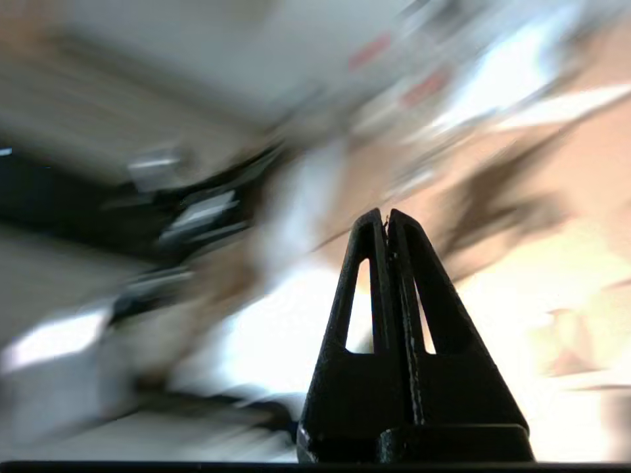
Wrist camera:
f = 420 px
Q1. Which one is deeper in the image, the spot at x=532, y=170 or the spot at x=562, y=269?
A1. The spot at x=532, y=170.

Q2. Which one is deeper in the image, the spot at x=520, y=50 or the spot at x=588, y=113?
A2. The spot at x=520, y=50.

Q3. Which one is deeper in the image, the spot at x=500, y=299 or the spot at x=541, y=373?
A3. The spot at x=500, y=299.

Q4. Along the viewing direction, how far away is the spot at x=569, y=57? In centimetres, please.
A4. Approximately 57.1 cm.

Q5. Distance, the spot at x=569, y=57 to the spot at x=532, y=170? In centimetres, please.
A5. Approximately 17.2 cm.

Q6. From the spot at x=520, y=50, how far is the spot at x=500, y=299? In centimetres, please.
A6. Approximately 38.5 cm.

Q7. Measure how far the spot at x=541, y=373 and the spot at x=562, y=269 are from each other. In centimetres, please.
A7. Approximately 12.2 cm.

